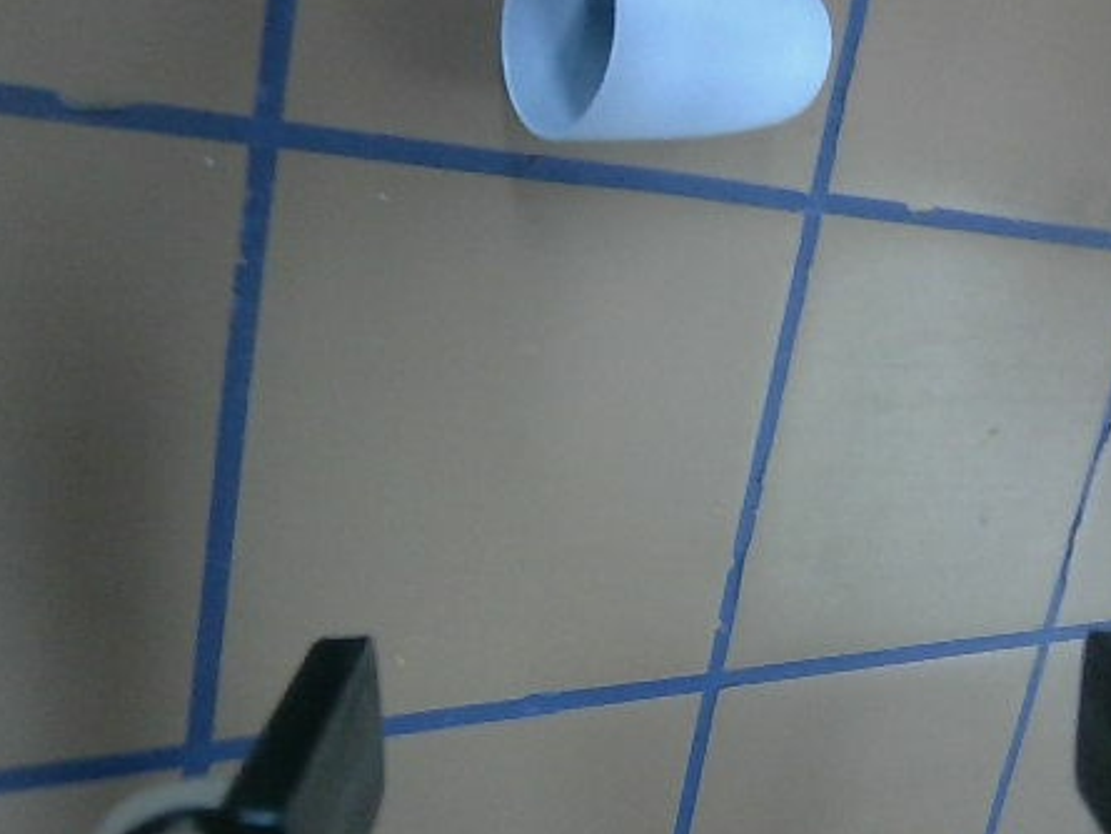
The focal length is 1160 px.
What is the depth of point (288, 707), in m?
0.12
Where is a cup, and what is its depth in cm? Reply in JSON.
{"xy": [642, 31], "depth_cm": 37.5}
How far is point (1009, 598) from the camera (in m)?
0.64
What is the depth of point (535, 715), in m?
0.51
